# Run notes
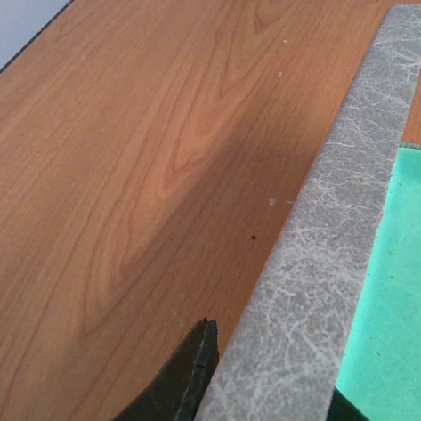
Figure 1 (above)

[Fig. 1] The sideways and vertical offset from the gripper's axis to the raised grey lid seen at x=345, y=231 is 2 cm right and 4 cm up.
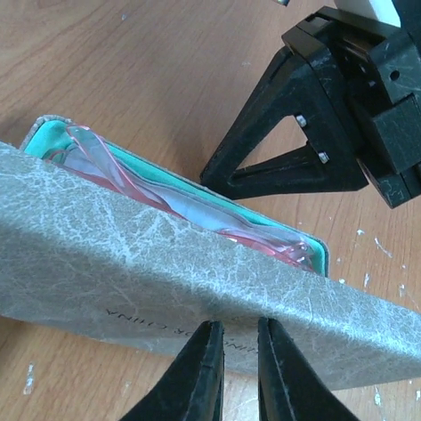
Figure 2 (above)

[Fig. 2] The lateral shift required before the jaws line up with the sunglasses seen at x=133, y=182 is 5 cm left.
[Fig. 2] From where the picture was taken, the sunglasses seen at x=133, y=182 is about 16 cm away.
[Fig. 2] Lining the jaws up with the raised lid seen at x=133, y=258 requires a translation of 2 cm left and 3 cm up.
